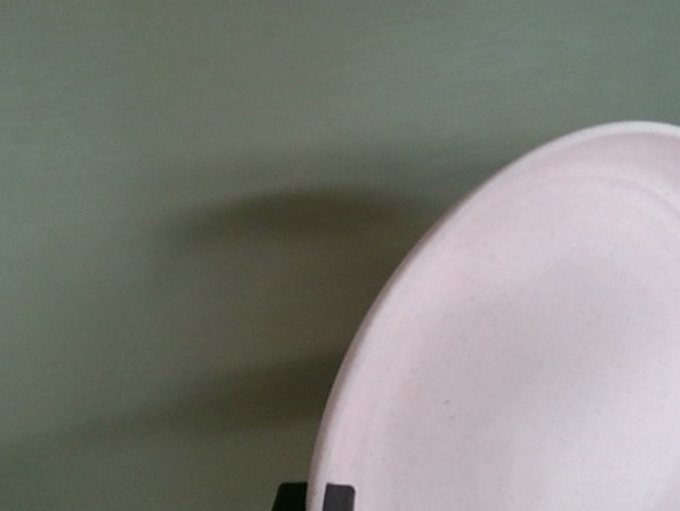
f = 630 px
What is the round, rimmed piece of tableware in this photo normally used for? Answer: Holding or serving food
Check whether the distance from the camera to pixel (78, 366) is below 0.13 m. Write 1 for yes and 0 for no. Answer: 0
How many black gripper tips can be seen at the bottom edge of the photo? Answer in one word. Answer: Two
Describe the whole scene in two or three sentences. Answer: A pale pink, speckled round dish, like a plate or shallow bowl, fills the lower right of the view and is cut off by the edge. Behind it is a plain grey-green surface with soft, dark shadows on it. Two small black gripper tips show at the bottom, on either side of the dish's rim.
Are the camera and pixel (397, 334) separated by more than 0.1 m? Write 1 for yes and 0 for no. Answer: 1
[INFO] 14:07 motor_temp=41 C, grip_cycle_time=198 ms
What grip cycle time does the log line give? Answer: 198 ms
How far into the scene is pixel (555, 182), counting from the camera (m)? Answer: ~0.177 m
